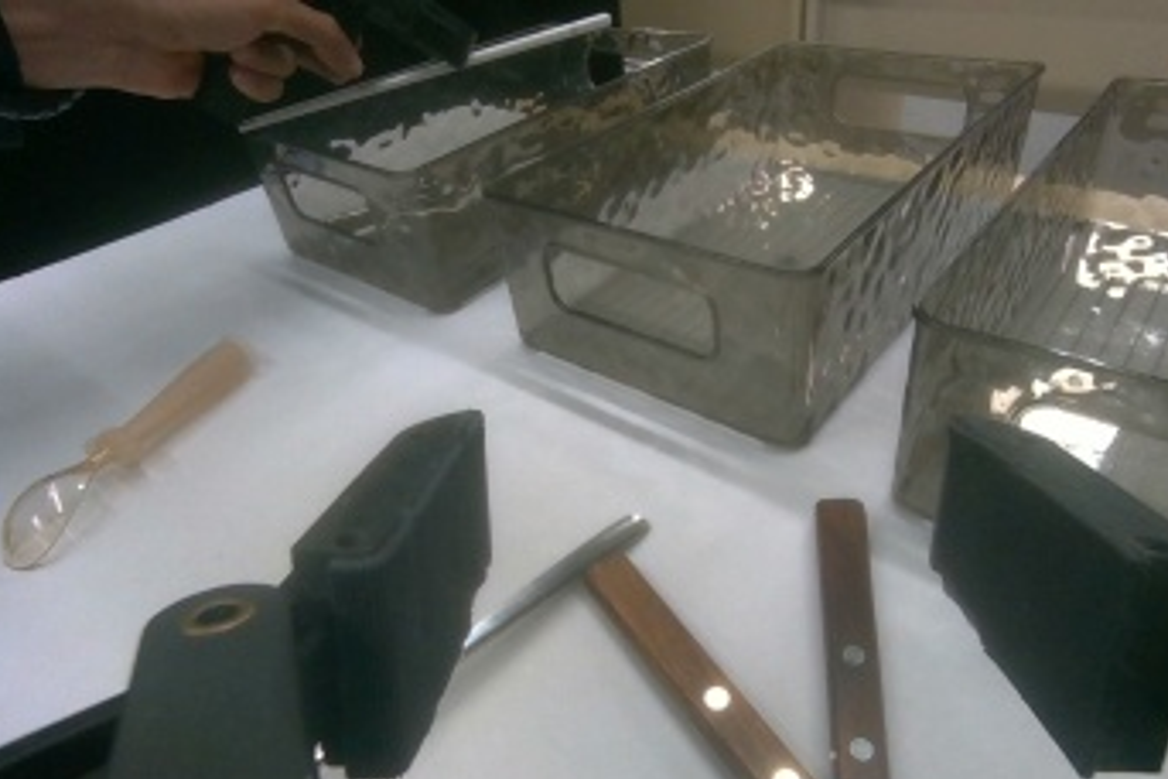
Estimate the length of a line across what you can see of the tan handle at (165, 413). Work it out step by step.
Physical size ≈ 7.4 cm
Edge pixels: (107, 460), (243, 352)
Apparent size = √((243 - 107)² + (460 - 352)²) = 174 px
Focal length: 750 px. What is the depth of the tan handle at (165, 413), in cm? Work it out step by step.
Depth = focal length · physical size / apparent size = 750 · 7.4 / 174 = 31.9 cm
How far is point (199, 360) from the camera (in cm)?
34.3
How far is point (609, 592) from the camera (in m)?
0.226
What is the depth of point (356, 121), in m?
0.463
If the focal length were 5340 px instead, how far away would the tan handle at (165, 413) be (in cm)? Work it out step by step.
Depth = focal length · physical size / apparent size = 5340 · 7.4 / 174 = 227.1 cm
